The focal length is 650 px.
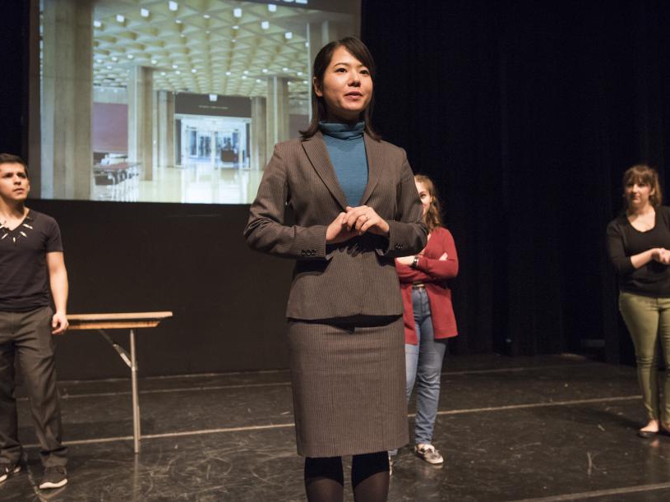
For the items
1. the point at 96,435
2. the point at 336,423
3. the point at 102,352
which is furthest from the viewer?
the point at 102,352

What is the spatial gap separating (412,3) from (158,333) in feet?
12.4

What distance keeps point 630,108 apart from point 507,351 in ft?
8.50

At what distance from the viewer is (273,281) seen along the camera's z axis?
5.74m

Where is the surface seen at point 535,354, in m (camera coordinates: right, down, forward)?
(2.00, 1.03, 6.48)

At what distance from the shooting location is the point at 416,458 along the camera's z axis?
10.3ft

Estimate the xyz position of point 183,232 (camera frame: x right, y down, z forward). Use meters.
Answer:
(-1.27, -0.15, 5.51)

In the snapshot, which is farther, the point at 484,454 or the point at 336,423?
the point at 484,454

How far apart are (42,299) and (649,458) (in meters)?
2.94

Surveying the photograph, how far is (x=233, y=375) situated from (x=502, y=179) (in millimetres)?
3277

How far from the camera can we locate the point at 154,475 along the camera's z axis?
298 centimetres

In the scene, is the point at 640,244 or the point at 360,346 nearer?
the point at 360,346

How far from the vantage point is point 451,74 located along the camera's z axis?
6.33 meters

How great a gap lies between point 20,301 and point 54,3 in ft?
10.2

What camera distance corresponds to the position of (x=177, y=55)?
17.2ft

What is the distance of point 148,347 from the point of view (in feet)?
17.8

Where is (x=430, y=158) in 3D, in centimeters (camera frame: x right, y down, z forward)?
(92, -88, 625)

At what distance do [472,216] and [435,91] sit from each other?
127 cm

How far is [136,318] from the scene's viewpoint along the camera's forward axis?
3360 millimetres

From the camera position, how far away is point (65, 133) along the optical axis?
16.6 feet

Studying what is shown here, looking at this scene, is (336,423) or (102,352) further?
(102,352)

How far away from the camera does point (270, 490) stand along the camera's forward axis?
275 centimetres

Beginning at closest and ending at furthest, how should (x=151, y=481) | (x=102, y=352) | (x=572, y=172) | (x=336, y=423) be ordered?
(x=336, y=423), (x=151, y=481), (x=102, y=352), (x=572, y=172)
